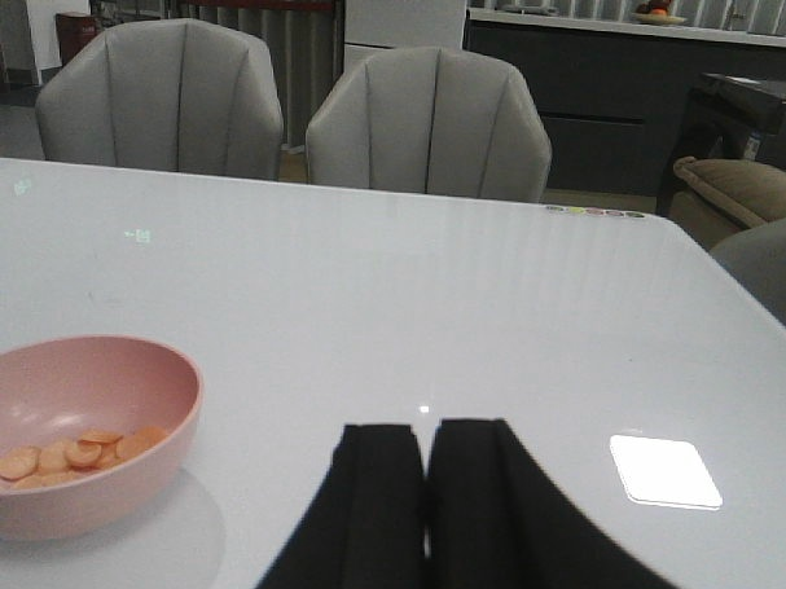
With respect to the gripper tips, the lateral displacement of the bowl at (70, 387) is twenty centimetres left.
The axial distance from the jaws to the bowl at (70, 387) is twenty-four centimetres.
